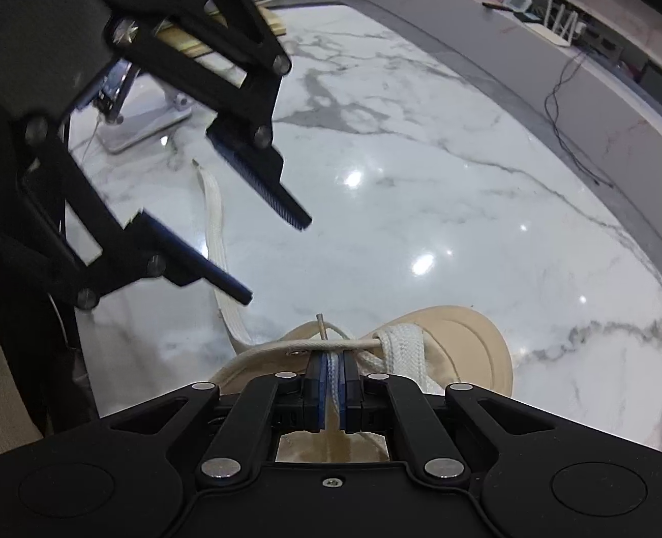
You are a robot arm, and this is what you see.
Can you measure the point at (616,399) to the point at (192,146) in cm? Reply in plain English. Just about 48.5 cm.
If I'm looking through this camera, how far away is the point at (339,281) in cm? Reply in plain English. Around 29.7 cm.
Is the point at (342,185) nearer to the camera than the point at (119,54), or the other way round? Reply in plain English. The point at (119,54), I think.
